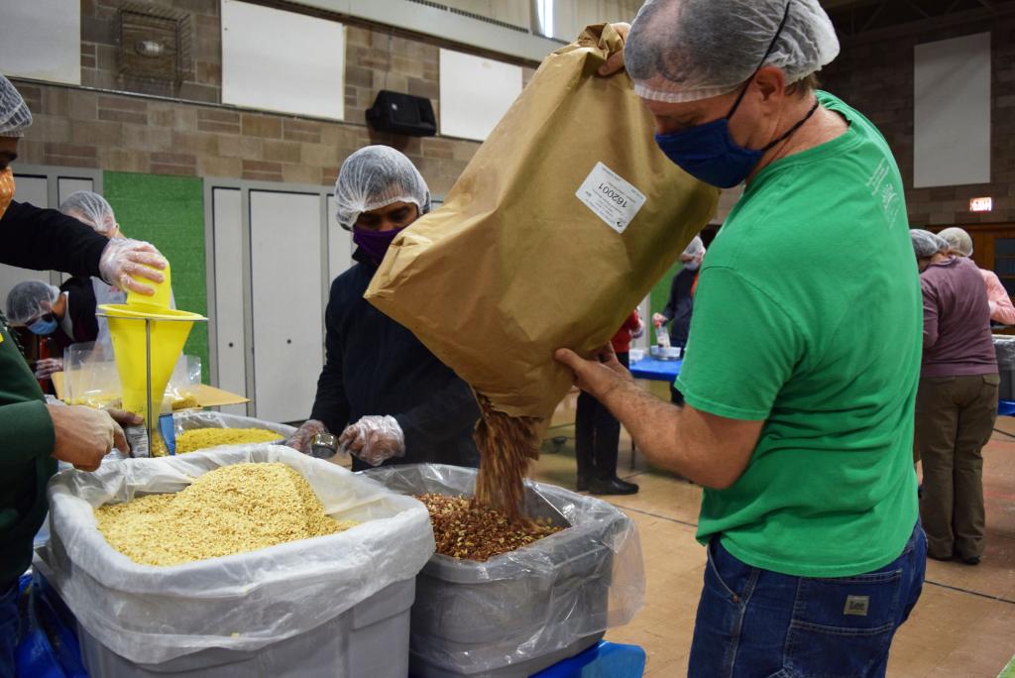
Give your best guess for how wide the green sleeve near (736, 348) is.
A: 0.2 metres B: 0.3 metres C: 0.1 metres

A

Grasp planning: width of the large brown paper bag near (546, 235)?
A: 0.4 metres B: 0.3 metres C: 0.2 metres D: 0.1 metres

A

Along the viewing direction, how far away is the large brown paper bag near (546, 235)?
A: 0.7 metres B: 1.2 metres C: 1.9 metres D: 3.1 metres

C

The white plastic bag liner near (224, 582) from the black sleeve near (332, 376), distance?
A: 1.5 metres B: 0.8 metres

A

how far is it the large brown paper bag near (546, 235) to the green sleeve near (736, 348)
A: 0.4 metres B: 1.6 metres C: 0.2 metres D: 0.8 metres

A

